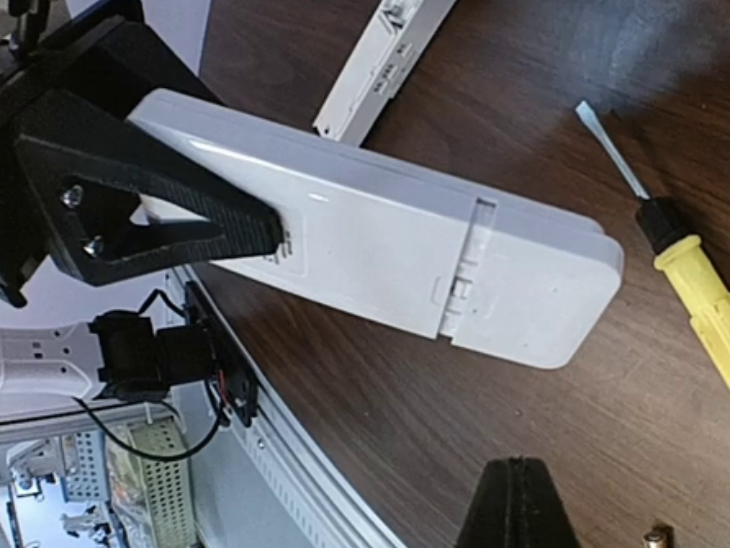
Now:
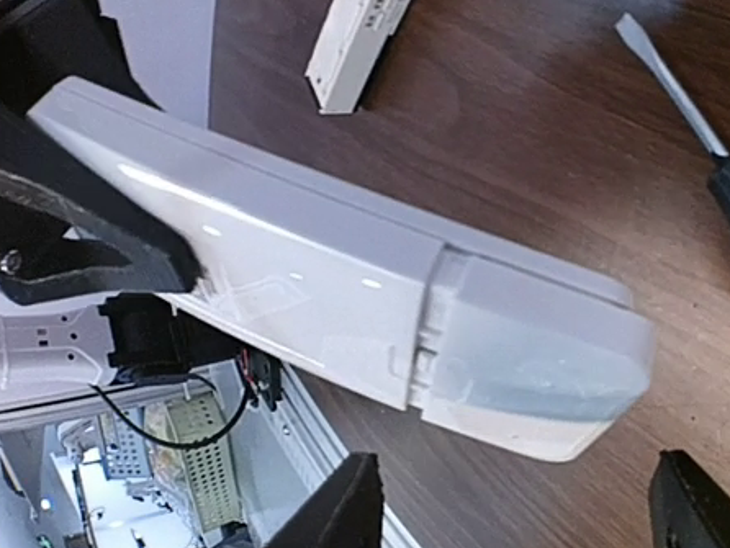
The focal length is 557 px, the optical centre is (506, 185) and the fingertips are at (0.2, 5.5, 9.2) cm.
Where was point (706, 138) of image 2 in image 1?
[635, 186]
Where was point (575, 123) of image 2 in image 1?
[541, 174]
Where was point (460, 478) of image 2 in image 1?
[438, 464]
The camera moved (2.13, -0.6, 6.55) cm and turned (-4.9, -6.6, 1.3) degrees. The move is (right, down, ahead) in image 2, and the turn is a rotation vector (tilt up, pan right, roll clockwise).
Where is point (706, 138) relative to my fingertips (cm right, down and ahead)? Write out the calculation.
Match in image 1: (635, 186)
Lens distortion: small
Corrected for the turn = (635, 186) rotated by (4.9, 6.6, -1.3) degrees = (705, 134)
Disparity in y = 134 − 138 = -4 px, too small to triangulate
Depth ≈ 13.1 cm
Right of the camera ≈ 4.9 cm
Down from the camera ≈ -1.2 cm
From the fingertips = (right, down, depth) − fingertips = (4.9, -1.2, 13.1) − (0.2, 5.5, 9.2) = (4.7, -6.7, 3.9) cm
Between the fingers? no
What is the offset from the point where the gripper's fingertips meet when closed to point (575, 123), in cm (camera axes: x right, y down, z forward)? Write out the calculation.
Match in image 1: (541, 174)
Lens distortion: small
Corrected for the turn = (541, 174) rotated by (4.9, 6.6, -1.3) degrees = (606, 124)
Disparity in x = 606 − 575 = 31 px
Pixels from centre = 606 − 506 = 100 px
Depth = (focal length × move right − pixels from centre × move ahead) / disparity = (557 × 2.13 − 100 × 6.55) / 31 = (1186.41 − 655) / 31 = 531.41 / 31 = 17.1 cm
Right of the camera = (x − centre x) × depth / focal length = (575 − 506) × 17.1 / 557 = 2.1 cm
Down from the camera = (y − centre y) × depth / focal length = (123 − 185) × 17.1 / 557 = -1.9 cm
From the fingertips = (right, down, depth) − fingertips = (2.1, -1.9, 17.1) − (0.2, 5.5, 9.2) = (1.9, -7.4, 7.9) cm
Between the fingers? no
